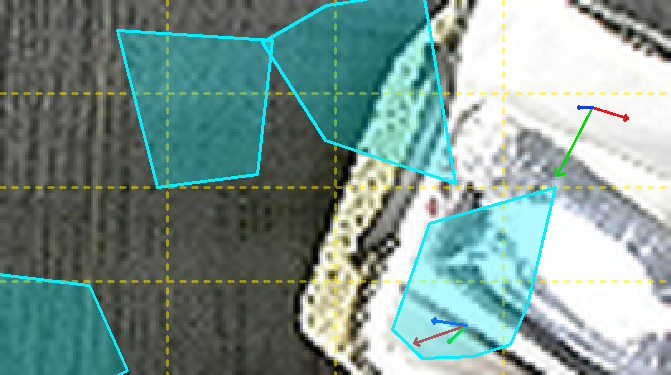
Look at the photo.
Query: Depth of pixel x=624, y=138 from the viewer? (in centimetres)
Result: 49.1
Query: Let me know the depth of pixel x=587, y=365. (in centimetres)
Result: 44.0
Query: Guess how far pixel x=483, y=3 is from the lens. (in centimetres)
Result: 37.1
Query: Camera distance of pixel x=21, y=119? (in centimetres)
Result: 45.6
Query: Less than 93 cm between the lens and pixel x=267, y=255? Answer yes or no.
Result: Yes.
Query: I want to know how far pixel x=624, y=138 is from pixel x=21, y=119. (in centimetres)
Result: 51.8
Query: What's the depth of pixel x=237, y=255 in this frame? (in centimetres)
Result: 47.3
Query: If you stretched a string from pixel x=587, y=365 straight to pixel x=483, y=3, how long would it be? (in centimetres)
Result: 30.1
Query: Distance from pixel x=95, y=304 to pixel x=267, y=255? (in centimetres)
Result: 13.9
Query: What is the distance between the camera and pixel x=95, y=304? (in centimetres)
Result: 44.7
